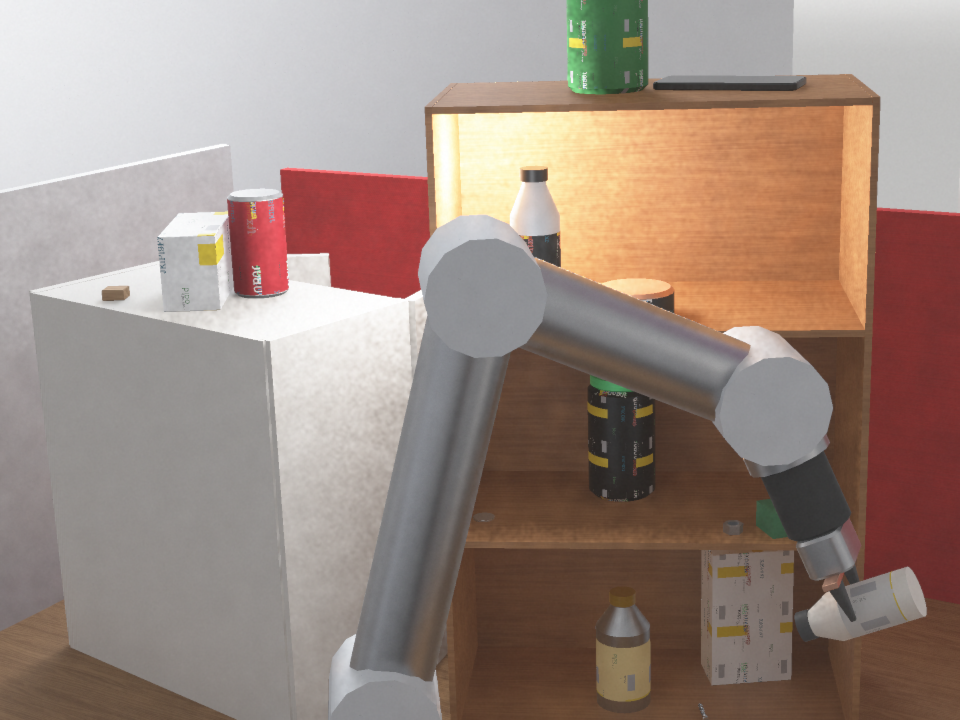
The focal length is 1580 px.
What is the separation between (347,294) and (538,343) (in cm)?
50.6

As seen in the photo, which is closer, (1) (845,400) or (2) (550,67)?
(1) (845,400)

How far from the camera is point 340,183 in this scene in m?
2.492

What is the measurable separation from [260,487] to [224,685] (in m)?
0.285

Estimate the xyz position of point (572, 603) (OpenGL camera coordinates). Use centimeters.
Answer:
(11.7, -30.8, -200.0)

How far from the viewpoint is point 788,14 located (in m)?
6.590

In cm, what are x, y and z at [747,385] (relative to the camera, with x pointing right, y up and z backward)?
(24.9, -2.4, -147.0)

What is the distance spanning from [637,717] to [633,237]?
56.0cm

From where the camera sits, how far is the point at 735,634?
1.889m

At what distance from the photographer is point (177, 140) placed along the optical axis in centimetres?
463.5

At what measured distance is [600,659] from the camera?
1846 mm

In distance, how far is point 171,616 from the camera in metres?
1.917

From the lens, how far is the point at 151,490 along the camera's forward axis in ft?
6.181

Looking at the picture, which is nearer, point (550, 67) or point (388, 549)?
point (388, 549)

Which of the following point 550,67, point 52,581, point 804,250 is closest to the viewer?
point 804,250

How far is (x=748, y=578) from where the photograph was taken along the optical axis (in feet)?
6.139

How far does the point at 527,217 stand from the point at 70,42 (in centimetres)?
301.8
